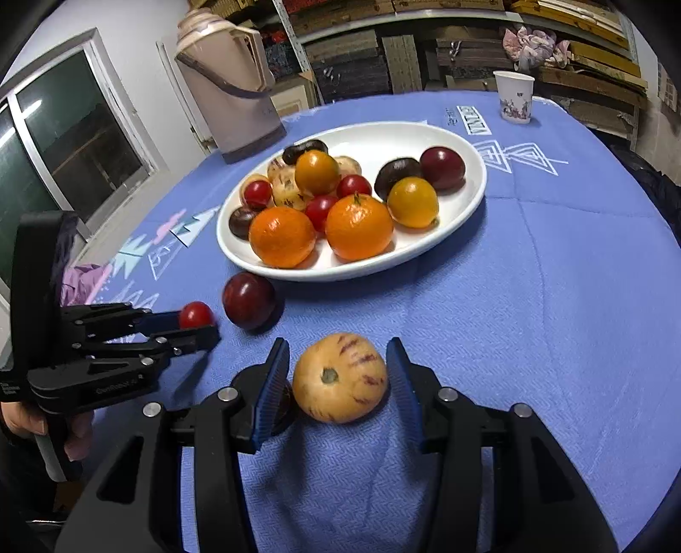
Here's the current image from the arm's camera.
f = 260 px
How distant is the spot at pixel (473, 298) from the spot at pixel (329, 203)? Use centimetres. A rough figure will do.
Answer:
13 centimetres
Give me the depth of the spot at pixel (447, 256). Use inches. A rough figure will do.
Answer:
7 inches
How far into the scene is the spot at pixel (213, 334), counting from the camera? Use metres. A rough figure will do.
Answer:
0.18 metres
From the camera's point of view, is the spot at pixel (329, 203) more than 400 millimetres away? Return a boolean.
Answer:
False
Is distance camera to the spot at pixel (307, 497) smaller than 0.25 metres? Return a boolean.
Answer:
True
